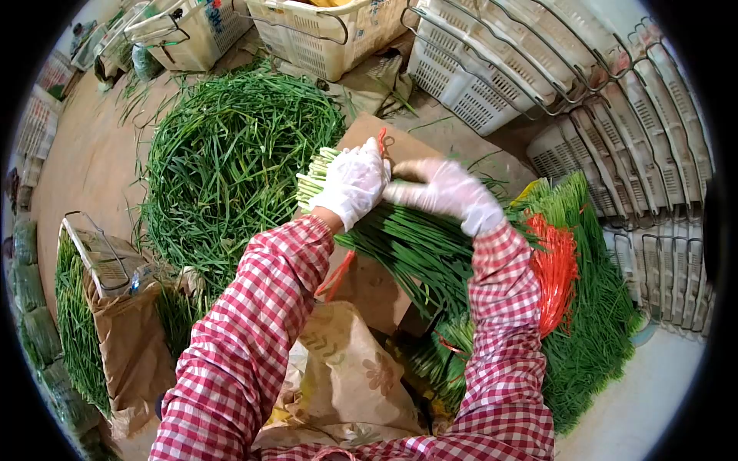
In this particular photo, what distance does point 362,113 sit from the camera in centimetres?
45.1

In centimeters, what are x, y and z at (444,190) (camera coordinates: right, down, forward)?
(9.4, -4.8, 25.6)

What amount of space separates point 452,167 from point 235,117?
0.556 meters

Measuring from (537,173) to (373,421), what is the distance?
3.575ft

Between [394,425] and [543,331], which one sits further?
[543,331]

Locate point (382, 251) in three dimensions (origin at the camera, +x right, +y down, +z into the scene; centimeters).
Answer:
(3.3, 3.0, 38.7)

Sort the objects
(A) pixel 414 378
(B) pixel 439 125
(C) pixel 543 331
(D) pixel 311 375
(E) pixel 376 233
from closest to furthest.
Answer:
(D) pixel 311 375 → (E) pixel 376 233 → (C) pixel 543 331 → (A) pixel 414 378 → (B) pixel 439 125

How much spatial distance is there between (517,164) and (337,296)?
0.880m

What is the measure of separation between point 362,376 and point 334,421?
0.075 metres

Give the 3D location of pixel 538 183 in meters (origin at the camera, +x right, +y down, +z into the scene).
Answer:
(0.695, -0.194, 0.724)

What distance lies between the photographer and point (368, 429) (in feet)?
0.727

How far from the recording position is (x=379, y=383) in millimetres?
259

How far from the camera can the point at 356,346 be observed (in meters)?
0.285

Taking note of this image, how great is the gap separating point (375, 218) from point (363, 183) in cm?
6.2

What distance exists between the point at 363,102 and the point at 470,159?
0.425 m

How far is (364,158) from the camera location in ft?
1.079

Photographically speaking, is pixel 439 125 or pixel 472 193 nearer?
pixel 472 193

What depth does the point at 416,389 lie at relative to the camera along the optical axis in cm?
67.7

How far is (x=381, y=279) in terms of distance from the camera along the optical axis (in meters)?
0.418

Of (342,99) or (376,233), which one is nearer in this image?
(376,233)

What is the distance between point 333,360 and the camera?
255 millimetres

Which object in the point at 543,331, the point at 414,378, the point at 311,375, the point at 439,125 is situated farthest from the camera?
the point at 439,125

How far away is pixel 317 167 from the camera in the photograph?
0.363 m
